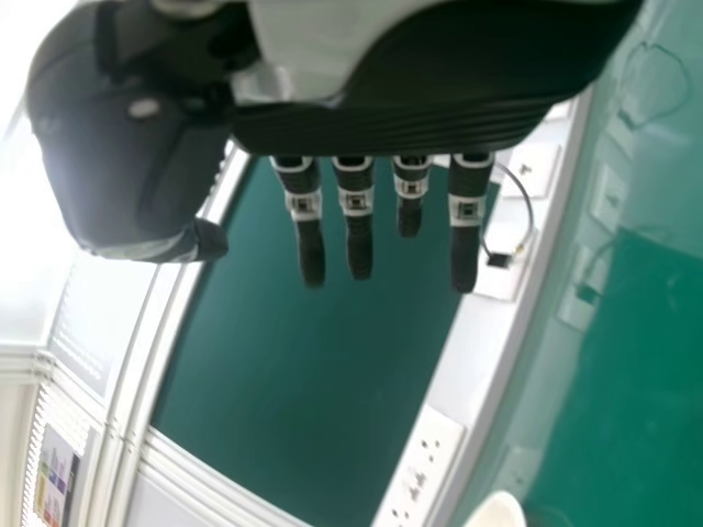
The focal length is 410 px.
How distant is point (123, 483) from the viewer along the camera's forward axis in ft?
2.415

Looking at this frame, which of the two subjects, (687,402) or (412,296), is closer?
(687,402)

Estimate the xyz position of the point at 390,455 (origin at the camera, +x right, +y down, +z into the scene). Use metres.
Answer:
(0.026, 0.300, 0.611)

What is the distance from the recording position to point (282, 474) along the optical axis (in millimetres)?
648

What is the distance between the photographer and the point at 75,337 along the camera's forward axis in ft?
2.792

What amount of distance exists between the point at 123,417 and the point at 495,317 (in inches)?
30.73

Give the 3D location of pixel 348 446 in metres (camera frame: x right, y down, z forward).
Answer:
(-0.041, 0.295, 0.631)

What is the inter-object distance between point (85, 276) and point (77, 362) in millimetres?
213

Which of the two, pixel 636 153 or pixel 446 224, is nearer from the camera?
pixel 636 153

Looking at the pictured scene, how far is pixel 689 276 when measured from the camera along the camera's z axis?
5.79 inches

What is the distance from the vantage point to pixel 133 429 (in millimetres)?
749

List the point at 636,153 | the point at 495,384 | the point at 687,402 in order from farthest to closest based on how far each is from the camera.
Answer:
the point at 495,384 > the point at 636,153 > the point at 687,402

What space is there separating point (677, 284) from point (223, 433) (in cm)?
73.6

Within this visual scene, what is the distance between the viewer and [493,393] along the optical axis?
508 millimetres

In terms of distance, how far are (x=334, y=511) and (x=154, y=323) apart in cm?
50.4

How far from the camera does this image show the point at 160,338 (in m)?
0.760

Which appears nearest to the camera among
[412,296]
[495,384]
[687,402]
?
[687,402]

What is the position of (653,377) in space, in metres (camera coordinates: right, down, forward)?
(0.123, 0.050, 0.154)

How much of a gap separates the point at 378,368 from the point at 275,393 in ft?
0.620

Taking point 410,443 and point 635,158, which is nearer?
point 635,158

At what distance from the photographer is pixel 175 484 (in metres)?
0.699

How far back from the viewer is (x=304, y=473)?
0.639m

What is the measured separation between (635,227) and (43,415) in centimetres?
129.6
